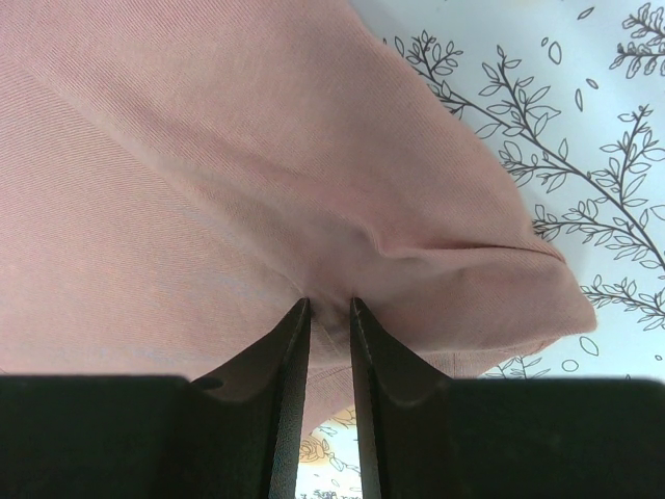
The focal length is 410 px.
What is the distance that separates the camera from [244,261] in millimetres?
152

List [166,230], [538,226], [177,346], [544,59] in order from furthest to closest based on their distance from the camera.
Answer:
[177,346], [166,230], [538,226], [544,59]

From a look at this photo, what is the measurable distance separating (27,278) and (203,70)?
126 mm

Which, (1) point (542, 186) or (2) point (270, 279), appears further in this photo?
(2) point (270, 279)

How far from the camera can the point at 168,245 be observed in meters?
0.154

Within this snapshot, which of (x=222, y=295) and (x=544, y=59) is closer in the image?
(x=544, y=59)

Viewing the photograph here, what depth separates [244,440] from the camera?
0.052 m

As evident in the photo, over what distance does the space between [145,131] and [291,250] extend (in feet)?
0.196

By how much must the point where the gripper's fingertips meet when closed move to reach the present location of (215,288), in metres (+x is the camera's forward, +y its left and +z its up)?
(0.012, 0.045, 0.006)

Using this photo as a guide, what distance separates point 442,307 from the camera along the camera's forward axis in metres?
0.144

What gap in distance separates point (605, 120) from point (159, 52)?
12.3cm

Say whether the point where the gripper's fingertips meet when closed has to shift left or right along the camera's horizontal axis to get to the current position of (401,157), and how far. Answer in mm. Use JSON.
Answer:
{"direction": "right", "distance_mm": 22}

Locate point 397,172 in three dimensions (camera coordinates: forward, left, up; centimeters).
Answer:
(12.3, -1.9, 2.5)

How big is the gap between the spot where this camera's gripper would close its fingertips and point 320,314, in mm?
9

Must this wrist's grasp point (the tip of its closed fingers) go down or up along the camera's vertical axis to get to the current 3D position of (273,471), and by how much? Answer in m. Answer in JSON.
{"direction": "down", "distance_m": 0.020}

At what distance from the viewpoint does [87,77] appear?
0.397 ft

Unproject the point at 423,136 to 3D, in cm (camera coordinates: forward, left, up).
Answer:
(11.5, -2.6, 3.3)

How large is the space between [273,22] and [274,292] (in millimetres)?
91

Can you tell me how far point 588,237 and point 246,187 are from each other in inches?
4.29

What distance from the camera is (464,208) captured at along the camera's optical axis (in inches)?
4.89

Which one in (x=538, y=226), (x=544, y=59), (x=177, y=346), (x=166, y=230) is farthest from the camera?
(x=177, y=346)

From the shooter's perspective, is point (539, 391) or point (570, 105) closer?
point (539, 391)

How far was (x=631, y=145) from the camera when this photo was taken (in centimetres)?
11.0

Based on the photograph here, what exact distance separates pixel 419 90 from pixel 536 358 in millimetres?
110

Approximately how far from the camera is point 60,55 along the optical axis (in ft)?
0.389

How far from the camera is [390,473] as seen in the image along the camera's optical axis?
0.204ft

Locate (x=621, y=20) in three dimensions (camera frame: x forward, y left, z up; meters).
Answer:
(0.096, -0.069, 0.055)
